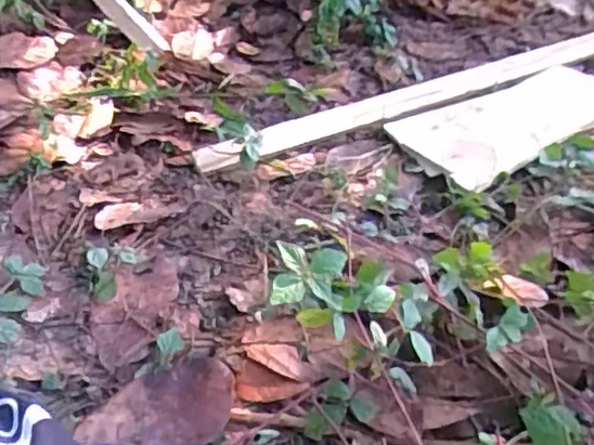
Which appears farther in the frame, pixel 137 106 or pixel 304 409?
pixel 137 106

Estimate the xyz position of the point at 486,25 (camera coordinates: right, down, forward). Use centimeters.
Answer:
(31.9, -33.3, 113.6)

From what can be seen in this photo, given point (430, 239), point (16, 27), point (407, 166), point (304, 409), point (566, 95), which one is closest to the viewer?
point (304, 409)

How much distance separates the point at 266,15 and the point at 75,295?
0.680 meters

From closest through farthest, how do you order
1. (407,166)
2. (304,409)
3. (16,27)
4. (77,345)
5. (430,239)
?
(304,409), (77,345), (430,239), (407,166), (16,27)

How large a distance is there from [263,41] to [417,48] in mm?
256

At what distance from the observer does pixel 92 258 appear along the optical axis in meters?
0.672

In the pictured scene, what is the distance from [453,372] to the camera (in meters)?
0.575

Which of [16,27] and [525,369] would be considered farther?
[16,27]

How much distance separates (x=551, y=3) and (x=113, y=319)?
38.05 inches

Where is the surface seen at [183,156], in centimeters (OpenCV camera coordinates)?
(-14.6, -8.5, 87.4)

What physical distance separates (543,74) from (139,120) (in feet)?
1.928

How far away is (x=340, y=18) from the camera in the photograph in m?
1.131

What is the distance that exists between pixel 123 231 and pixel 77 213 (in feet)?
0.232

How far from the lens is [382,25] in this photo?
1148mm

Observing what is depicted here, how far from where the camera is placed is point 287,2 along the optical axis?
47.60 inches

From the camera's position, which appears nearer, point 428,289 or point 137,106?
point 428,289

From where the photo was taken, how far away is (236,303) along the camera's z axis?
2.233 ft

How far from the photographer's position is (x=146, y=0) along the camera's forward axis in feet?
3.631

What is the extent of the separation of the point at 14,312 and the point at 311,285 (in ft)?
1.177

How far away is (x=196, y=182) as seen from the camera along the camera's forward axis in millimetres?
834

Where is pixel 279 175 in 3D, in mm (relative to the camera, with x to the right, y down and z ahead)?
(-22, -59, 851)

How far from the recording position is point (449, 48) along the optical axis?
112.0 centimetres
